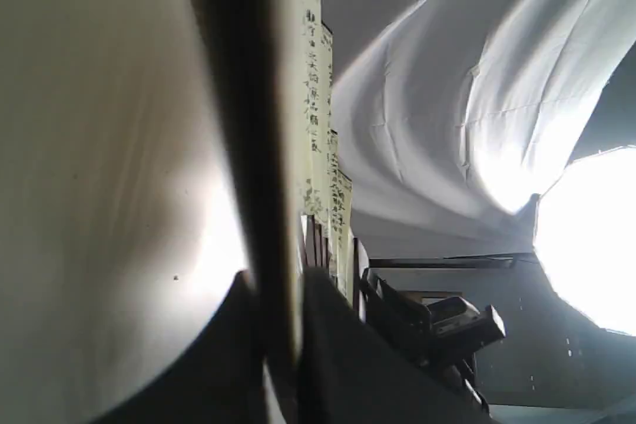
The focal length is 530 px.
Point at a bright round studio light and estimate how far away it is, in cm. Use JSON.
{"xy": [595, 215], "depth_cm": 267.9}
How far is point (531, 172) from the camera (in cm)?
237.3
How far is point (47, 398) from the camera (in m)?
0.205
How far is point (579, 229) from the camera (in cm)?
268.2
